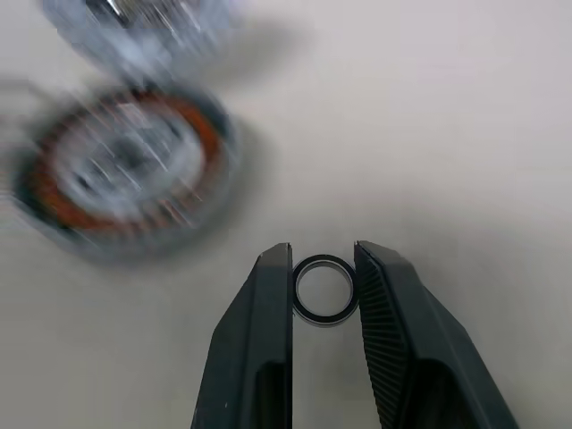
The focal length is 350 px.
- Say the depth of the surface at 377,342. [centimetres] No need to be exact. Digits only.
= 8
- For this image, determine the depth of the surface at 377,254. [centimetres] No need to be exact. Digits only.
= 8
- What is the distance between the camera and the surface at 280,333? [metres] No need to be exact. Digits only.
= 0.06
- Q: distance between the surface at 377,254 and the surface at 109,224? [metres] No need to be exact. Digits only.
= 0.10
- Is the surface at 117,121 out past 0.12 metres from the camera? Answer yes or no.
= Yes.
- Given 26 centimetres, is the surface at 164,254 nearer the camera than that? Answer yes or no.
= Yes.
